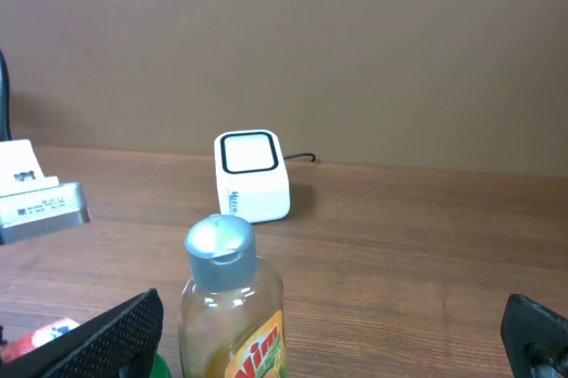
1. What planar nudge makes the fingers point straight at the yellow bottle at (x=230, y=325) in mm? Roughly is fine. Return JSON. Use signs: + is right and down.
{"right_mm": -47, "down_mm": 57}
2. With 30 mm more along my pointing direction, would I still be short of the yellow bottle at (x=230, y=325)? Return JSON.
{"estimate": true}
